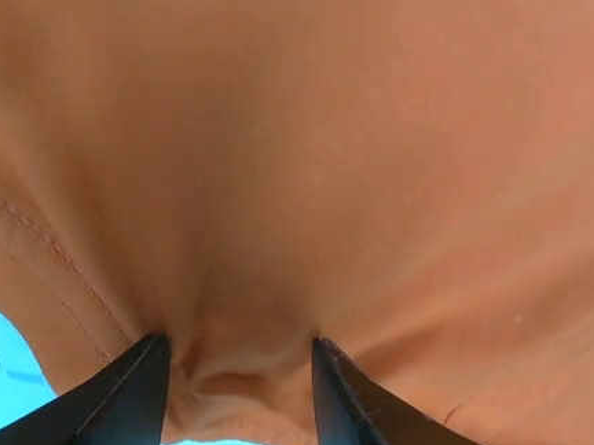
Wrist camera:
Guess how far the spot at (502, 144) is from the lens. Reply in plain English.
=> Estimated at 0.132 m.
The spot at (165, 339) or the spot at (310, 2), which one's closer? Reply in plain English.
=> It looks like the spot at (310, 2) is nearer.
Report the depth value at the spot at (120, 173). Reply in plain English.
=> 0.119 m.
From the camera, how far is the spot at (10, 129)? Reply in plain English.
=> I'd estimate 0.109 m.
